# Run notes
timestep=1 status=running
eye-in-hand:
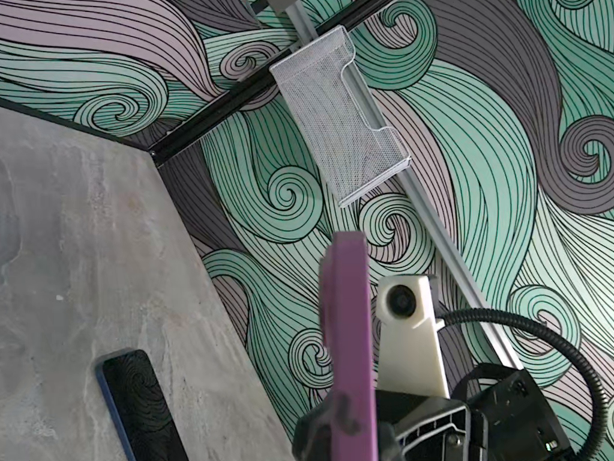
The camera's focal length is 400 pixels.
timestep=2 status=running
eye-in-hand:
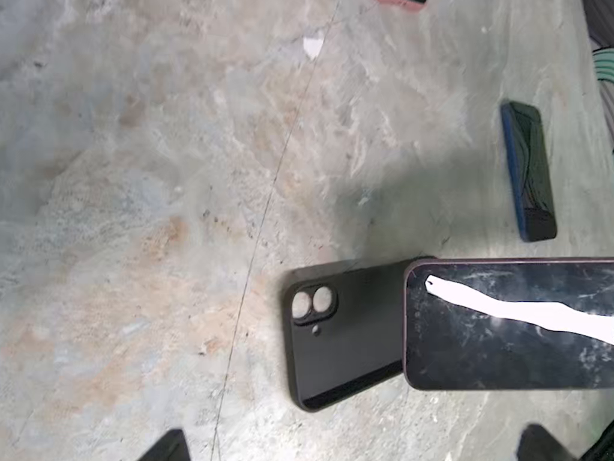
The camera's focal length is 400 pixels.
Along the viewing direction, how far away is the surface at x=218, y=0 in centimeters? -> 25.9 cm
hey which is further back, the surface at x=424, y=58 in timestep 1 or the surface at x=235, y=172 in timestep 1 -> The surface at x=235, y=172 in timestep 1
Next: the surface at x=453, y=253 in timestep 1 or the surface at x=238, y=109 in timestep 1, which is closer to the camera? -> The surface at x=453, y=253 in timestep 1
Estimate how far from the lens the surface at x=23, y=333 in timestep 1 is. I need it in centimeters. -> 42.8 cm
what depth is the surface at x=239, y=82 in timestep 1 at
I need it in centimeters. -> 83.6 cm
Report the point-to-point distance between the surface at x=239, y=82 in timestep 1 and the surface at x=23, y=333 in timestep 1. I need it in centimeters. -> 57.0 cm
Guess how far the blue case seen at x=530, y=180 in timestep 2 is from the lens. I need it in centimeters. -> 42.3 cm
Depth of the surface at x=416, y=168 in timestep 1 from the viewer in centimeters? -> 75.1 cm
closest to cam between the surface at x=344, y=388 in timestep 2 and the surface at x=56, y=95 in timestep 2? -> The surface at x=56, y=95 in timestep 2
